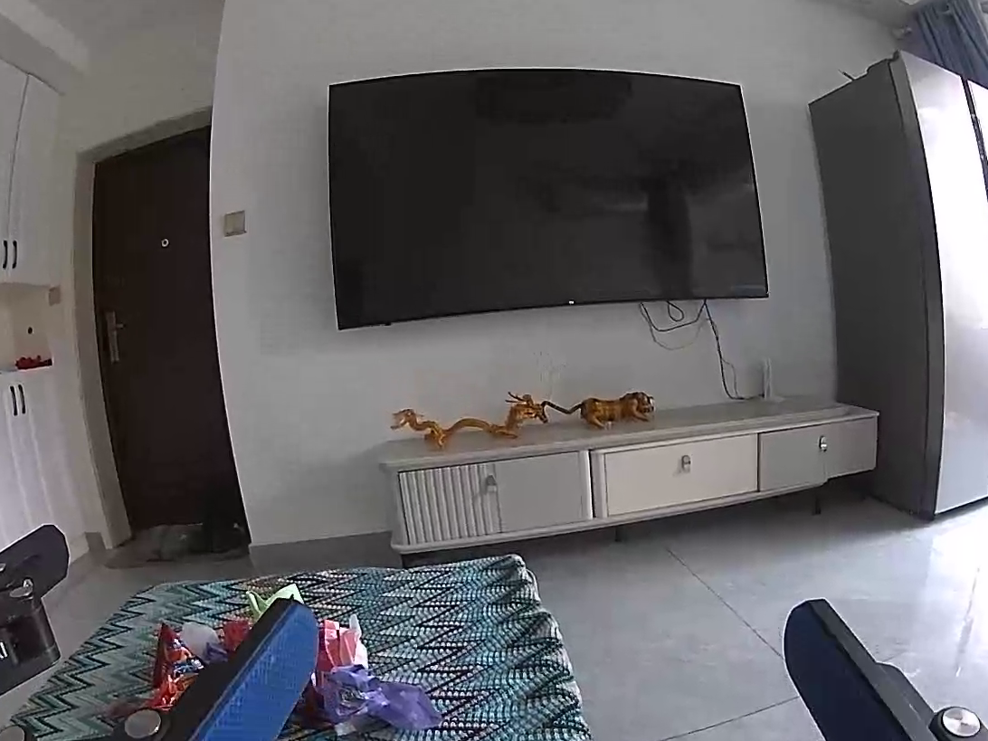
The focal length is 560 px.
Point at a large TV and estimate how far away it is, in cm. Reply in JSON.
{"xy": [488, 189], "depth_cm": 171.7}
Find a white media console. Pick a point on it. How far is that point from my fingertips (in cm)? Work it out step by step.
Where the fingertips would meet: pixel (556, 599), depth ≈ 12.9 cm
White media console: pixel (563, 474), depth ≈ 171.5 cm
Ahead = object depth − fingertip depth = 171.5 − 12.9 = 158.6 cm
Right of the fingertips ≈ 3.4 cm
Down from the fingertips ≈ 5.3 cm
Total distance = √(ahead² + right² + down²) = √(158.6² + 3.4² + 5.3²) = 158.7 cm
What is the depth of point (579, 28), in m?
1.701
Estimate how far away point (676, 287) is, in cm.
191.9
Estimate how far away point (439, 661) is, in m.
0.483
